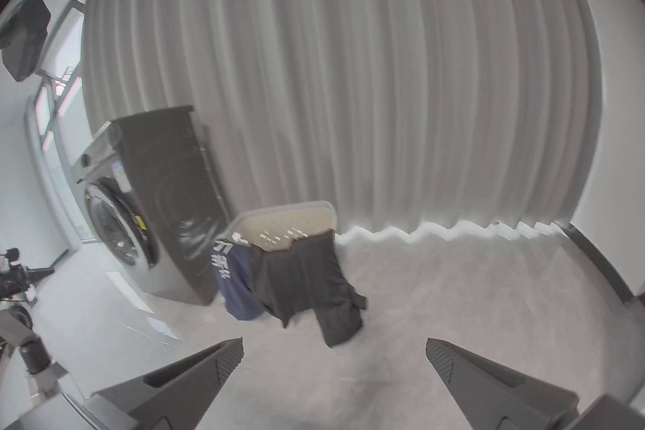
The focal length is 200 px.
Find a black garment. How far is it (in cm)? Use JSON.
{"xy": [297, 279], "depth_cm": 57.6}
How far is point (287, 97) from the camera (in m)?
0.71
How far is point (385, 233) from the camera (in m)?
1.10
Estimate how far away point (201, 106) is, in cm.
75.0
